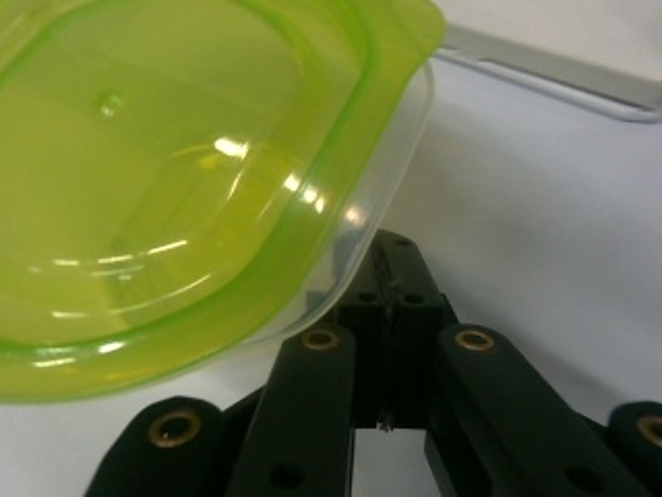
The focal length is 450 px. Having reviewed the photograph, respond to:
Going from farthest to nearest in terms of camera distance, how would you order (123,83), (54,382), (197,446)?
(123,83) → (54,382) → (197,446)

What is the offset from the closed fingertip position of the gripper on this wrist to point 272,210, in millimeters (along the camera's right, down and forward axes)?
(-23, -16, 1)

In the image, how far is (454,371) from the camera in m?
0.065

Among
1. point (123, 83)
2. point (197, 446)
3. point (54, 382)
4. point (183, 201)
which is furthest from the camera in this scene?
point (123, 83)

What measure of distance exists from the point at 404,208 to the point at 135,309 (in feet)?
0.238

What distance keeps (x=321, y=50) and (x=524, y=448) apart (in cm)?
13.0

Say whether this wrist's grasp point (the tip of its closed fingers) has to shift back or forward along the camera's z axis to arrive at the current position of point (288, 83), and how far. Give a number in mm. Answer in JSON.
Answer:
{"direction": "forward", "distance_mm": 29}

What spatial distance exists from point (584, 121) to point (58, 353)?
0.154 metres

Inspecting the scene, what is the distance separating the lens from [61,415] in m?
0.098

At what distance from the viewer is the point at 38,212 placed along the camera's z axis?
136mm

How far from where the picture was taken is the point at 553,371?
105 mm

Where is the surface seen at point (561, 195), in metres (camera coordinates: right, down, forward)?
(0.063, -0.014, 0.123)

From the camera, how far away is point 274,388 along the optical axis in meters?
0.061

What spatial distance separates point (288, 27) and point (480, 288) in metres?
0.110

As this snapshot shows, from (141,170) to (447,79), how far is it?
9.9 cm

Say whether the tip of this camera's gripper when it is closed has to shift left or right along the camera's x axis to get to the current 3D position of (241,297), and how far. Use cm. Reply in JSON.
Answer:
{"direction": "left", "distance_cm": 2.8}

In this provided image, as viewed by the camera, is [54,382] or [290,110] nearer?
[54,382]

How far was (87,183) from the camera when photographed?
13.8 cm

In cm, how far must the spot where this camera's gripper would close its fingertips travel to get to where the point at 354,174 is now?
2.5

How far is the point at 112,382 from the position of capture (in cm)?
10.0

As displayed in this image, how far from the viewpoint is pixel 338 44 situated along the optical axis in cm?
14.4

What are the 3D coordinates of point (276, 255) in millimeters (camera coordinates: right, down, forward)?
(-13, 2, 106)

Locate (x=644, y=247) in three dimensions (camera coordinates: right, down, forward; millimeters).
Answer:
(79, 0, 114)

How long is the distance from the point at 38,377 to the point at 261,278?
57 millimetres

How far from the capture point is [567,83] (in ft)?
0.438

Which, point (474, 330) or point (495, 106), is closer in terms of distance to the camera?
point (474, 330)

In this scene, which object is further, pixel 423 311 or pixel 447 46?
pixel 447 46
